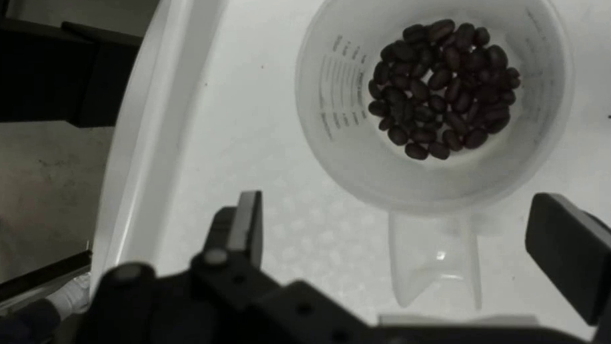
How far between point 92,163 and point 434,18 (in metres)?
1.250

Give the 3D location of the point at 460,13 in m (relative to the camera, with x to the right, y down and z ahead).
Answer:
(0.068, -0.069, 0.211)

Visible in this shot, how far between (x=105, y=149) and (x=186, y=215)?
43.39 inches

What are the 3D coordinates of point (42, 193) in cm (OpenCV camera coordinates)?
(-73.4, 5.8, 136.1)

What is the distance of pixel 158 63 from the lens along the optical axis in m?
0.243

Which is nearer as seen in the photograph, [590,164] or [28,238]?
[590,164]

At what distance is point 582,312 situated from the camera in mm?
136

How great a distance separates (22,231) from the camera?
1400mm

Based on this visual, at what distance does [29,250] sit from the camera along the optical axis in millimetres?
1401

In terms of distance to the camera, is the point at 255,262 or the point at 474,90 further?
the point at 474,90

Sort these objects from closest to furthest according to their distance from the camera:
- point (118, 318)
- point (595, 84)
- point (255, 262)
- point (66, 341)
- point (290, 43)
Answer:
1. point (118, 318)
2. point (255, 262)
3. point (595, 84)
4. point (290, 43)
5. point (66, 341)

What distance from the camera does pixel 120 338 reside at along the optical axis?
0.092 meters

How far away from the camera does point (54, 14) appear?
1236mm

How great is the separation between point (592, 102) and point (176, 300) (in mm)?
193

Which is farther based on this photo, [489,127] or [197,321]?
[489,127]

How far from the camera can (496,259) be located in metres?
0.235

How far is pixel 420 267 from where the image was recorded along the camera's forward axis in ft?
0.811

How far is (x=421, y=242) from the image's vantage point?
9.65 inches

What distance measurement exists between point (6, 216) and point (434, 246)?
1.496 metres

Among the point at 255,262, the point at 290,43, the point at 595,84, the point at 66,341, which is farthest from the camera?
the point at 66,341

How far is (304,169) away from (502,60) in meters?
0.109

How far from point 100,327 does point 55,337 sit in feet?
4.860

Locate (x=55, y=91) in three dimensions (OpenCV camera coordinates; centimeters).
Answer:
(-19.6, -6.4, 38.0)
